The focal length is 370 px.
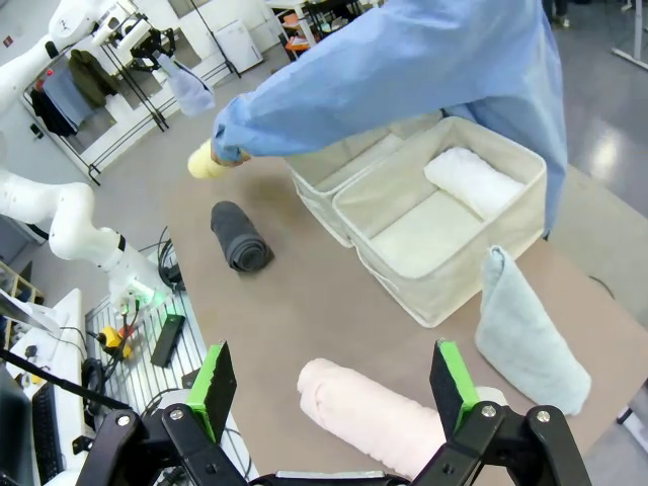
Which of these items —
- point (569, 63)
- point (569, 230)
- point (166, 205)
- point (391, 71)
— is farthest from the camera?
point (569, 63)

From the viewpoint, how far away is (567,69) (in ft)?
6.780

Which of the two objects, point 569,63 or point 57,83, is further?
point 57,83

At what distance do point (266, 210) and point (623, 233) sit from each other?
1570mm

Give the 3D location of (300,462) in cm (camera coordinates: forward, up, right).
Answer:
(48.8, -31.5, -3.7)

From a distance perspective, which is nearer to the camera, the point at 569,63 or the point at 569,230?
the point at 569,230

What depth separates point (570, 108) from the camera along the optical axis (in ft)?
6.031

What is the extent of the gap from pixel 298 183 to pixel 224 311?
0.958ft

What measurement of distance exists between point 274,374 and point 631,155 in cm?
213.3

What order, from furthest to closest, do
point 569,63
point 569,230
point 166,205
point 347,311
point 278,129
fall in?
point 569,63
point 569,230
point 166,205
point 347,311
point 278,129

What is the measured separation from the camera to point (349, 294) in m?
0.631

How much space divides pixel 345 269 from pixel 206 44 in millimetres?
4141

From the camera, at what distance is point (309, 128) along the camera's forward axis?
538 mm

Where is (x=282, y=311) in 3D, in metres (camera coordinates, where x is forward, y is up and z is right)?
(0.662, -0.109, -0.076)

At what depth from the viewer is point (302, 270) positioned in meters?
0.699

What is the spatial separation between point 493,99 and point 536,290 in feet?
1.031

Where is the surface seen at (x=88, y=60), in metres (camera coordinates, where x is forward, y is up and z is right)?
(2.982, 2.050, -2.533)

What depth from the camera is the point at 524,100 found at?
49.1 cm

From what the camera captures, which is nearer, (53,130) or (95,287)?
(95,287)

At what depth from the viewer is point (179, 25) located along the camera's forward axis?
133.02 inches

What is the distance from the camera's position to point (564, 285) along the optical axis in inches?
19.26

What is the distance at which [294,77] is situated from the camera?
1.572 ft

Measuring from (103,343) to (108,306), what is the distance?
0.672 ft
